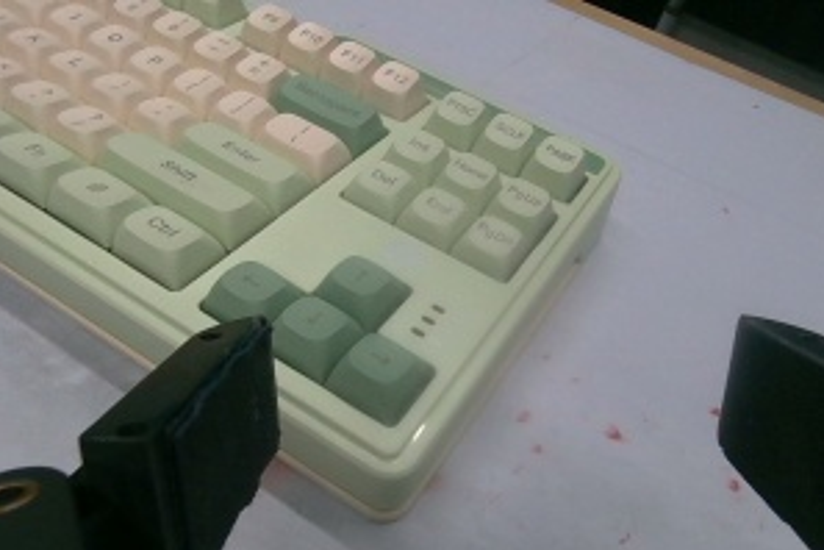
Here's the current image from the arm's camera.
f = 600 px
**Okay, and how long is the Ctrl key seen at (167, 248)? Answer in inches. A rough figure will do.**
about 1 inch

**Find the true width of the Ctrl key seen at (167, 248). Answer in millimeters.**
about 16 millimeters

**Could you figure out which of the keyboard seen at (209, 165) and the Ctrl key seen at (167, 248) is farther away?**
the keyboard

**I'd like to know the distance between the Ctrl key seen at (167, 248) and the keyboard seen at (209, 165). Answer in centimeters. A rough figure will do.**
about 4 centimeters

